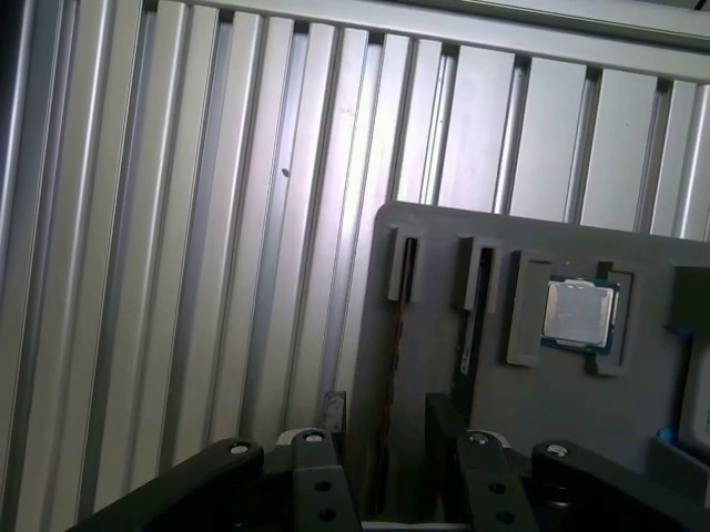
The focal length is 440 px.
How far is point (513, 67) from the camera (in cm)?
23.1
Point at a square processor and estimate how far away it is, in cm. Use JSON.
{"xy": [580, 310], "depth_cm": 21.9}
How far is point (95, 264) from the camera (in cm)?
22.8
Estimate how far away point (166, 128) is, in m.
0.227
